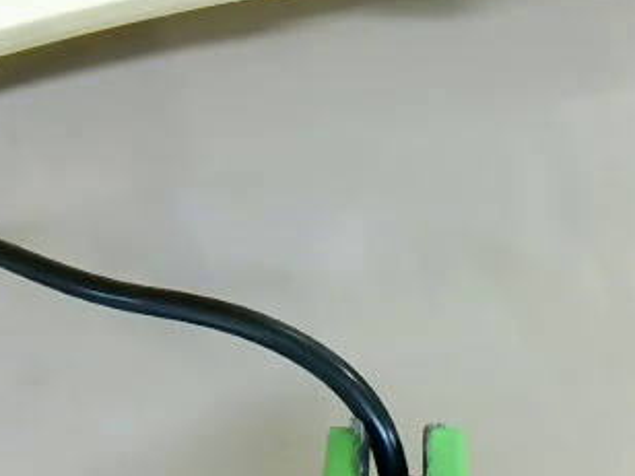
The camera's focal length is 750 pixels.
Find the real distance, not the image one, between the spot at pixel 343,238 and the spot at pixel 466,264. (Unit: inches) Roughly 2.2 in.
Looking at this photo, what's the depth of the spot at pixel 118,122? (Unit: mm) Roughly 309 mm.
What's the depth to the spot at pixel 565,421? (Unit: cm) Roughly 31.7 cm.
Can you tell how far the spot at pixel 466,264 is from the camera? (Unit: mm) Roughly 321 mm.
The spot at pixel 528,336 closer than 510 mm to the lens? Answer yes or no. Yes.
